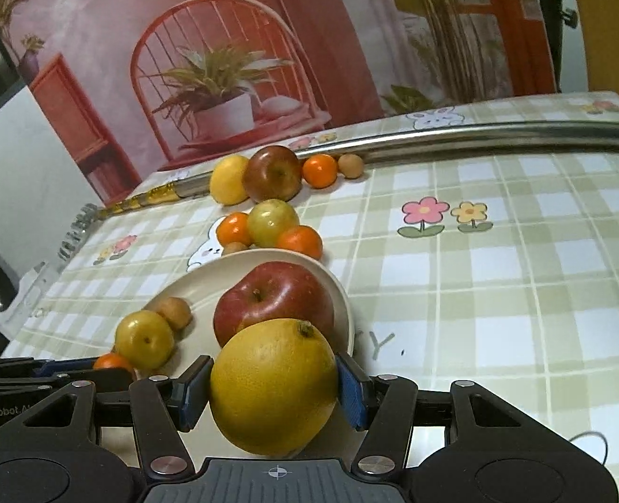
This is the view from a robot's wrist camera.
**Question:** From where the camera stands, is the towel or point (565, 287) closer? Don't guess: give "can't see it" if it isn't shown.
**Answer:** can't see it

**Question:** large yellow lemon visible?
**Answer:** yes

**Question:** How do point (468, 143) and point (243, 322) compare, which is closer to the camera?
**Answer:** point (243, 322)

